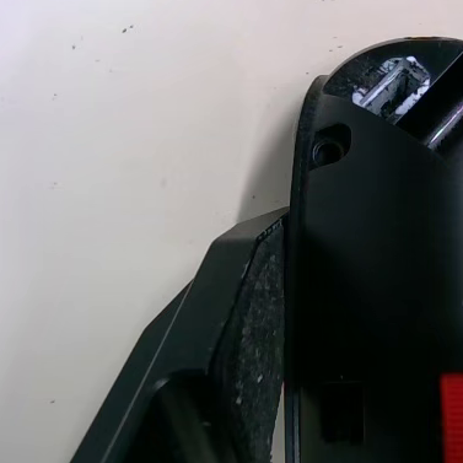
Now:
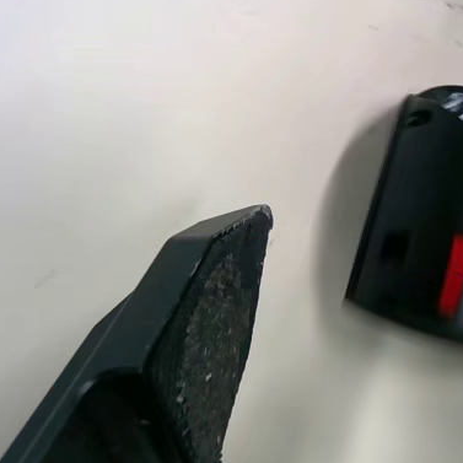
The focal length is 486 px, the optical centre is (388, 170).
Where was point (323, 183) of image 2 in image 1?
hidden
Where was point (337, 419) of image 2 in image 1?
out of view
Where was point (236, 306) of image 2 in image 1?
on the gripper
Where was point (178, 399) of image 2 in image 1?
on the gripper
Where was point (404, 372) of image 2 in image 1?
out of view
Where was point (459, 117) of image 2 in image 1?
moved
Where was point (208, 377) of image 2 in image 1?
on the gripper
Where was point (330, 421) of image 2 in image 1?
out of view
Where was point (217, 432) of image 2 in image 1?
on the gripper
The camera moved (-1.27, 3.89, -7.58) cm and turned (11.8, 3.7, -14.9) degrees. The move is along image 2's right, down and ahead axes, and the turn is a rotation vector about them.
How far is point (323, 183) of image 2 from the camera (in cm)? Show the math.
In image 1: hidden, so can't triangulate
Depth: about 17.5 cm
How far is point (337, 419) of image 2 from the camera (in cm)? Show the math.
In image 1: out of view, so can't triangulate
Depth: about 13.2 cm
